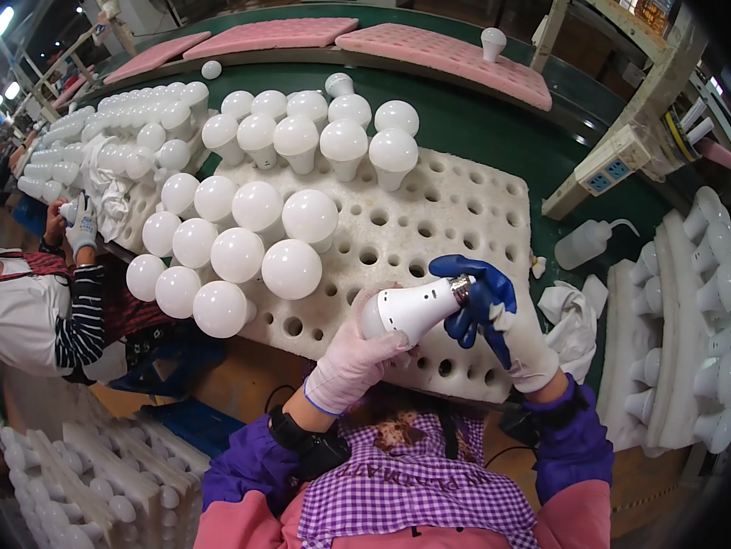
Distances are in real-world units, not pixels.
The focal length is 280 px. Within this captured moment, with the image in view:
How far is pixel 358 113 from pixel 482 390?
42.4cm

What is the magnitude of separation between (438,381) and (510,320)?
15.2 centimetres

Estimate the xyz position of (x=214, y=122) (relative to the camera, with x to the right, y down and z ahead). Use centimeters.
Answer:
(-24.4, -24.9, 36.0)

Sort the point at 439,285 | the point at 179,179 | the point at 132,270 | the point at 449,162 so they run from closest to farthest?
the point at 439,285
the point at 132,270
the point at 179,179
the point at 449,162

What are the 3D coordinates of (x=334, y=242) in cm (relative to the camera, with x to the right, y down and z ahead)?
(-4.2, -4.4, 38.3)

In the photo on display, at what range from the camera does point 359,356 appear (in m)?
0.252

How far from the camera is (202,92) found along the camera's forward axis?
0.424 m

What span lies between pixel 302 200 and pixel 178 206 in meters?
0.199

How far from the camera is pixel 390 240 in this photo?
382 millimetres

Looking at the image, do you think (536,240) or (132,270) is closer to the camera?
(132,270)

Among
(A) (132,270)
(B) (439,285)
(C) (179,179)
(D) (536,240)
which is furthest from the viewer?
(D) (536,240)

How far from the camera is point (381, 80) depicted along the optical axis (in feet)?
1.922

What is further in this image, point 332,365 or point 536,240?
point 536,240

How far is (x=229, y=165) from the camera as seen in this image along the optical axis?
430 mm

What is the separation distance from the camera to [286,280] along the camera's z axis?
0.942 ft

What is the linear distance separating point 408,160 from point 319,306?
0.223 meters

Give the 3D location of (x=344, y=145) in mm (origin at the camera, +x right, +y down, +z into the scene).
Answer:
(-26, -171, 343)

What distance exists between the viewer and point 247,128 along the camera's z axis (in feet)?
1.142

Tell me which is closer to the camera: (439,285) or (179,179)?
(439,285)

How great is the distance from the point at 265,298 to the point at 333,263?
0.340 ft

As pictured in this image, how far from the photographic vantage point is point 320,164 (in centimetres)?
42.2

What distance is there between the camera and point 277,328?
352mm

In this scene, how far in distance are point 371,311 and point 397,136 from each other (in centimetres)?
23.1
